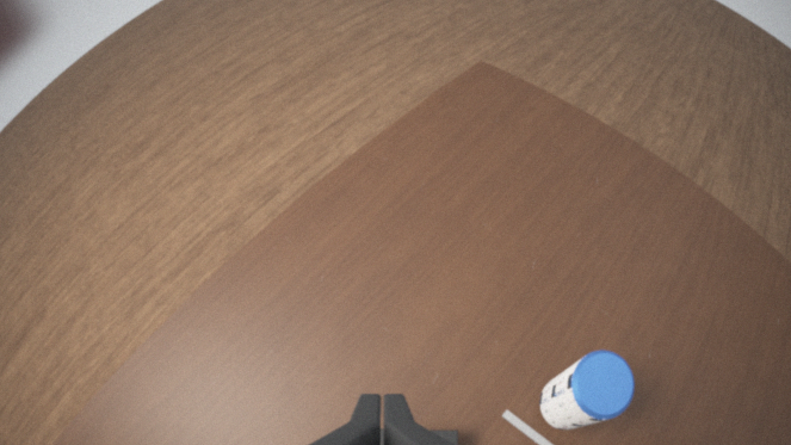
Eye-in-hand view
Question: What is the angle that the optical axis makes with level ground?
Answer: 56 degrees.

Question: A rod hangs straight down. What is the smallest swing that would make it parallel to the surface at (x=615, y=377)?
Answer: 90 degrees.

